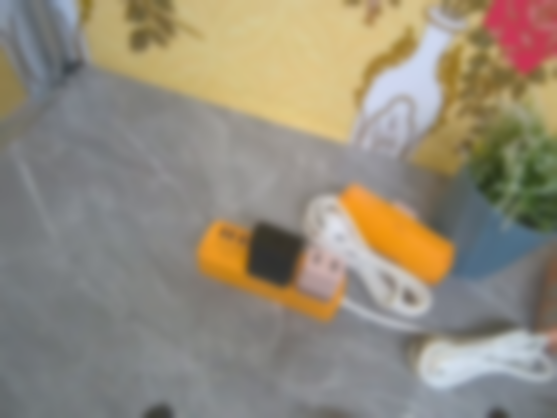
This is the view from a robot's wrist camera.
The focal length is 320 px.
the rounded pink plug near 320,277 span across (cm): 4
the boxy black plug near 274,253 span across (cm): 5
